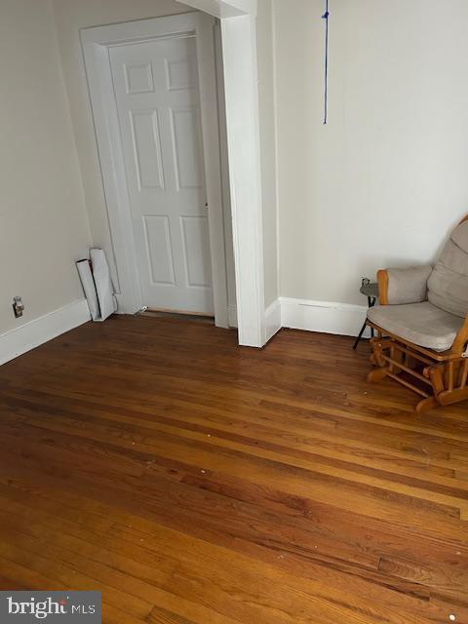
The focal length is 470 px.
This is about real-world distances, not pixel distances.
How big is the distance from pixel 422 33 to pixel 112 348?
281cm

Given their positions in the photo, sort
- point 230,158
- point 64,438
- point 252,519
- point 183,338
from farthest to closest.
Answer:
1. point 183,338
2. point 230,158
3. point 64,438
4. point 252,519

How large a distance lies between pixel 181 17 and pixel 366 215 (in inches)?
71.2

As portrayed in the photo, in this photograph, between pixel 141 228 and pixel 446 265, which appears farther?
pixel 141 228

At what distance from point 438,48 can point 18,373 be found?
3251 millimetres

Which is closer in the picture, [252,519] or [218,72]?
[252,519]

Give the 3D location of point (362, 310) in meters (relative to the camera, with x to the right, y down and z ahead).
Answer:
(0.90, -0.01, 3.30)

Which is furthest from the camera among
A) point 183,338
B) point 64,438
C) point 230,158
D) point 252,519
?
point 183,338

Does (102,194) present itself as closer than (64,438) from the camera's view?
No

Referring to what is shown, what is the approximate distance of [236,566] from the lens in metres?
1.65

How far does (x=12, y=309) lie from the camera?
11.1ft

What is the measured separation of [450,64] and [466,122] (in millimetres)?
327

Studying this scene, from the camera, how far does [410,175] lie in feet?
9.57

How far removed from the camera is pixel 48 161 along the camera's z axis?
3.59 m

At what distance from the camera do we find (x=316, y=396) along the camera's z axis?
2674 mm

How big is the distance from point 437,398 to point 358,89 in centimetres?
190

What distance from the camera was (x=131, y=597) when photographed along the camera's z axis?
1558mm

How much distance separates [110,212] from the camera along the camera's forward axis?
12.8 ft

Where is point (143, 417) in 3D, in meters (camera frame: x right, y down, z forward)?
(-0.49, 0.58, 2.56)

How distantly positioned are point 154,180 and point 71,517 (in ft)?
8.69

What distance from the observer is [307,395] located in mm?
2688

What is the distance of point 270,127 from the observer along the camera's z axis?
310cm

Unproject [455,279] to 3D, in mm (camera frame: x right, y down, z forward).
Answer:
(1272, -187, 2697)
